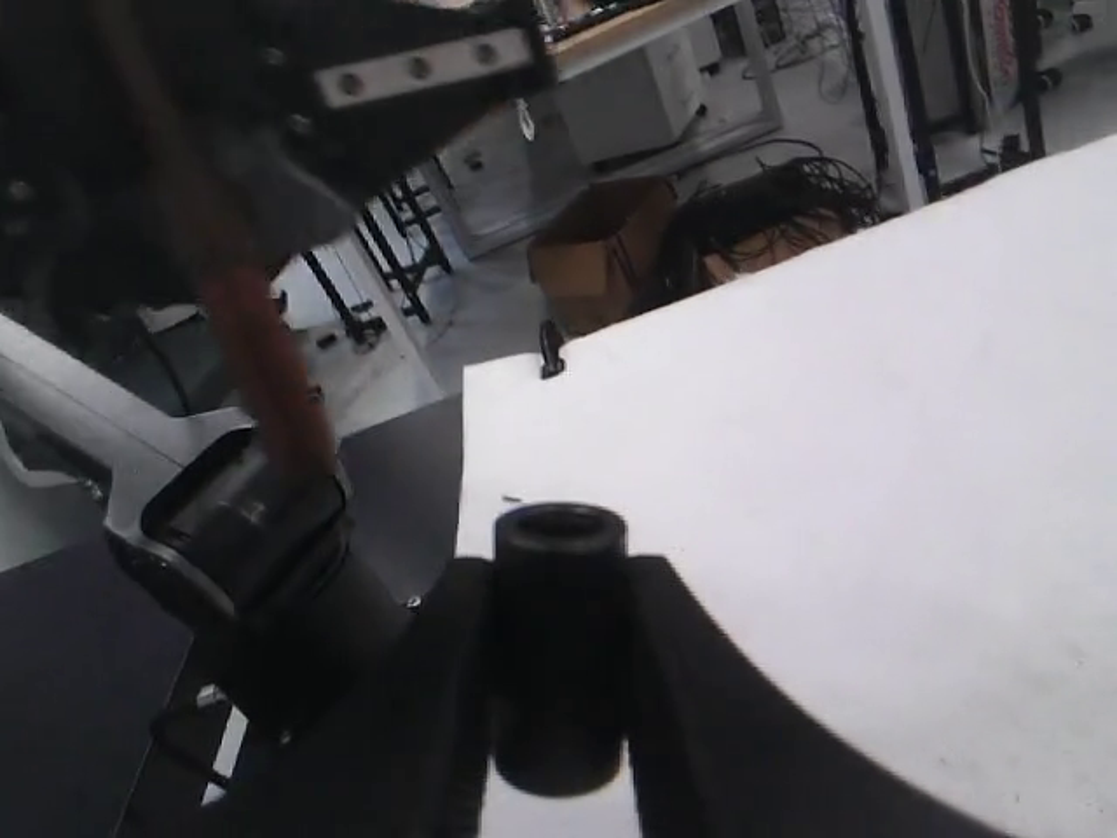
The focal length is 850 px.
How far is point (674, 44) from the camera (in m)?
3.105
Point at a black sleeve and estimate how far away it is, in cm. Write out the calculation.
Location: (559, 700)
Opposite edges: (560, 503), (564, 796)
Span in pixels = sqrt((564 - 560)**2 + (796 - 503)**2) = 293 px
Physical span ~ 3.6 cm
Depth = focal length * physical span / span in pixels = 850 * 3.6 / 293 = 10.4 cm
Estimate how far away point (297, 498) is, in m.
0.429
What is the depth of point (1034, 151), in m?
2.027
